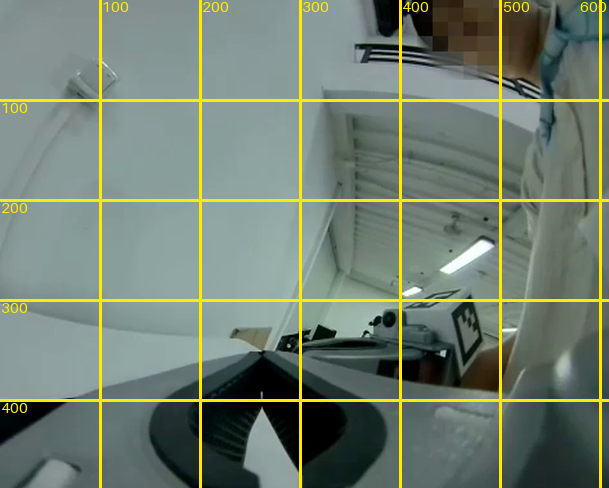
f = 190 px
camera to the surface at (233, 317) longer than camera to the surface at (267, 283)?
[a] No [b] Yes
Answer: [a] No
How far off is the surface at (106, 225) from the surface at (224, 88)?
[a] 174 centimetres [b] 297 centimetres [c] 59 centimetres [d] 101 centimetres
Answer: [c] 59 centimetres
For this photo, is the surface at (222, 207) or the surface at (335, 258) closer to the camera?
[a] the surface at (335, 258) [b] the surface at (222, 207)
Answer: [b] the surface at (222, 207)
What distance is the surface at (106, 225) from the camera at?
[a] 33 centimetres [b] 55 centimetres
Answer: [a] 33 centimetres
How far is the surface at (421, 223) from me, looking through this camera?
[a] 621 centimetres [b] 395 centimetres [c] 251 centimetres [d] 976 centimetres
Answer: [c] 251 centimetres
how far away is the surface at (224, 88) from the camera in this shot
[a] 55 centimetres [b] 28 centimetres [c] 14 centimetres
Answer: [a] 55 centimetres
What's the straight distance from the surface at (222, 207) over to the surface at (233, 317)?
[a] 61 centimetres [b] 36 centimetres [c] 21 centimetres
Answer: [a] 61 centimetres
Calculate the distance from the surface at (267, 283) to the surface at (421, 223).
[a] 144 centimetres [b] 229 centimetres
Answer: [b] 229 centimetres
